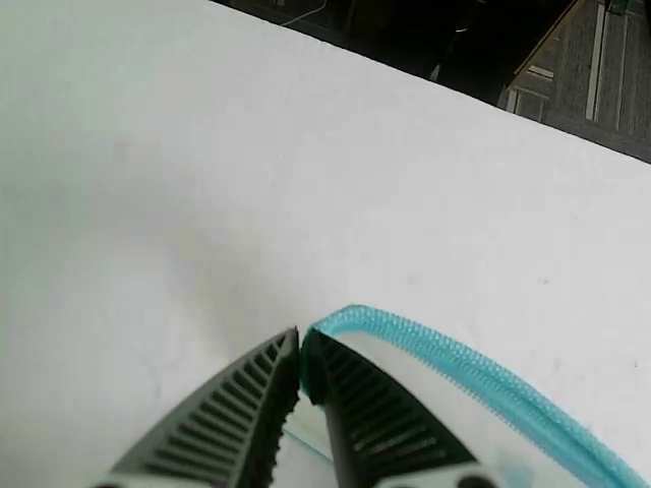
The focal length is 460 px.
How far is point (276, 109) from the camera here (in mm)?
345

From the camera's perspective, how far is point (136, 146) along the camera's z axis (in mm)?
324

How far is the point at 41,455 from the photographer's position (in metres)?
0.26

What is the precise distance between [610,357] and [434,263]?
0.442ft

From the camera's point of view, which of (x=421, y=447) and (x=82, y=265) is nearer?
(x=421, y=447)

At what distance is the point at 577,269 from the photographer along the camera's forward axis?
13.07 inches

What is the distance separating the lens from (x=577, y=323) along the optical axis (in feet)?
1.05

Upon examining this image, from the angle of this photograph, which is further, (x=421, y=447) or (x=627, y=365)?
(x=627, y=365)

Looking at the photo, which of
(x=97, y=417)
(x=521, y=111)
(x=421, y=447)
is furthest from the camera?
(x=521, y=111)

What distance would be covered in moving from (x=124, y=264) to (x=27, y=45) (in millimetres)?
189

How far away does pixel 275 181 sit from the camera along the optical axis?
327mm

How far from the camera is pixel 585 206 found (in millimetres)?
348

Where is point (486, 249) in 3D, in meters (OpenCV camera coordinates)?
(0.116, 0.004, 0.330)

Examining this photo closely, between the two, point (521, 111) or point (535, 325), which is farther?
point (521, 111)

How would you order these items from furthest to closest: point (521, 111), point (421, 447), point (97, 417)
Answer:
point (521, 111)
point (97, 417)
point (421, 447)

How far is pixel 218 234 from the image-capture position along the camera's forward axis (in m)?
0.31

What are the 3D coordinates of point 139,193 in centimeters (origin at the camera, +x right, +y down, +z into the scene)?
(-12.6, -3.5, 31.4)

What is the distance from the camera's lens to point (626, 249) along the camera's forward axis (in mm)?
341

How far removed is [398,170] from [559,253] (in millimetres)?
132

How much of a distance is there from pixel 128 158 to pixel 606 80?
146.1 centimetres

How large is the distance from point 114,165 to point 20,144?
65 mm

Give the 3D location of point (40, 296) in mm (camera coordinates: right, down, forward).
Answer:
(-178, 32, 289)

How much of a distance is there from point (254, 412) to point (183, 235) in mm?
233
